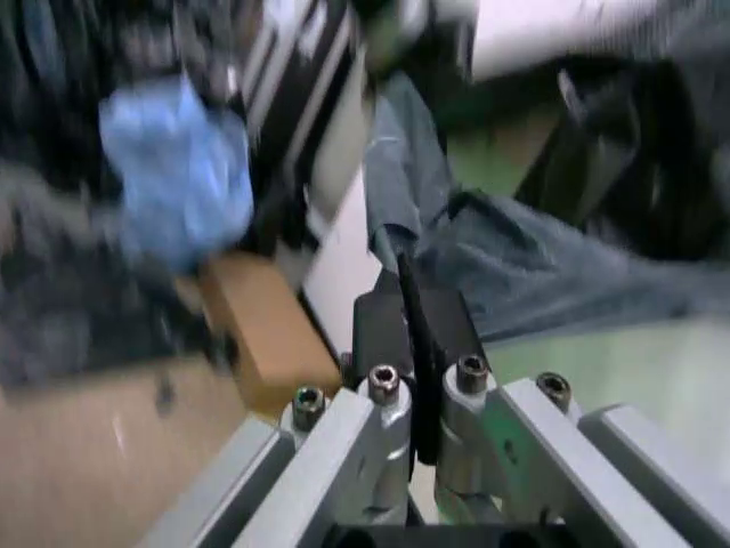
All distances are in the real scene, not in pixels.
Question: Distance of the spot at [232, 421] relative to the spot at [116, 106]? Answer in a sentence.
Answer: The vector from the spot at [116, 106] to the spot at [232, 421] has a length of 0.455 metres.

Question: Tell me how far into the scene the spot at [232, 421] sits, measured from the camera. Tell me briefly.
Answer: The depth at the spot at [232, 421] is 0.577 metres.

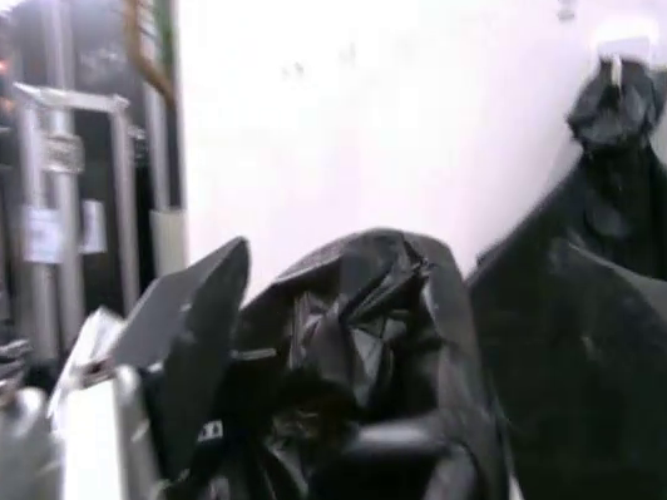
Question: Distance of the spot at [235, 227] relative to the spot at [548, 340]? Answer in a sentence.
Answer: The vector from the spot at [548, 340] to the spot at [235, 227] has a length of 0.551 metres.

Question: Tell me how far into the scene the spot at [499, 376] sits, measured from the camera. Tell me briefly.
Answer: The depth at the spot at [499, 376] is 0.429 metres.

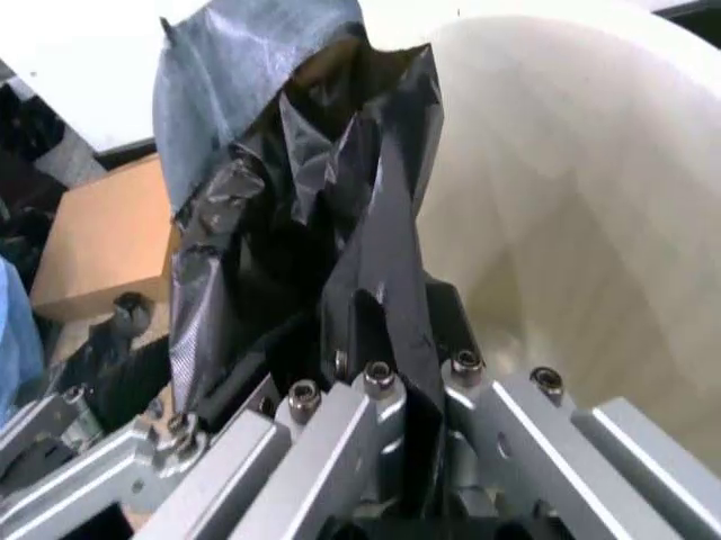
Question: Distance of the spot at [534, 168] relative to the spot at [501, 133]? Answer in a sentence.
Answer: The vector from the spot at [501, 133] to the spot at [534, 168] has a length of 0.028 metres.

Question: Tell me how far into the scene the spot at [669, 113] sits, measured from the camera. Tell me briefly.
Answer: The depth at the spot at [669, 113] is 0.167 metres.

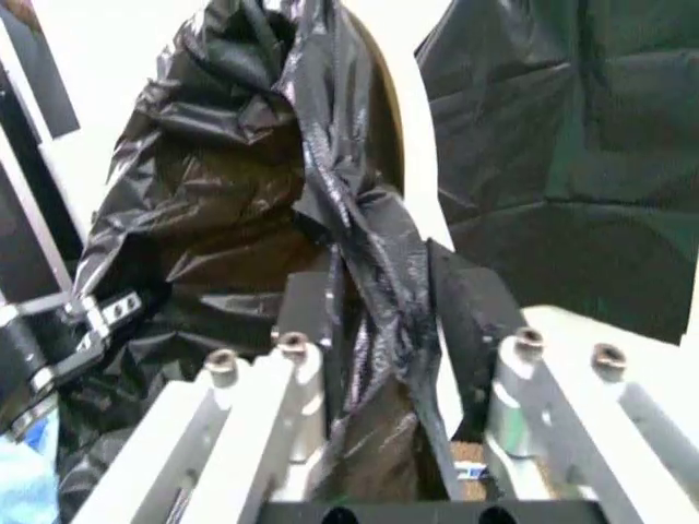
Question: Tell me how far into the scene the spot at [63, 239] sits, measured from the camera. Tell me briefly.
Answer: The depth at the spot at [63, 239] is 1.035 metres.

